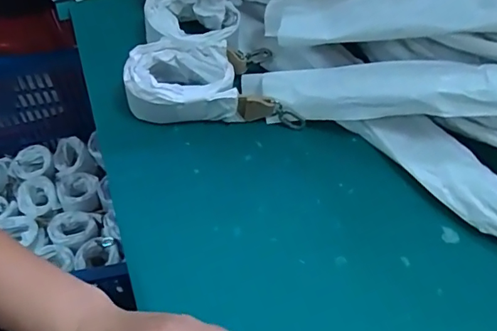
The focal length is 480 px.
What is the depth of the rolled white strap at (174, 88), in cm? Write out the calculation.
Edges: (123, 83), (234, 83)
Real size ≈ 11.0 cm
Size in the image = 234 - 123 = 111 px
Distance from the camera = focal length * real size / size in the image = 480 * 11.0 / 111 = 47.6 cm
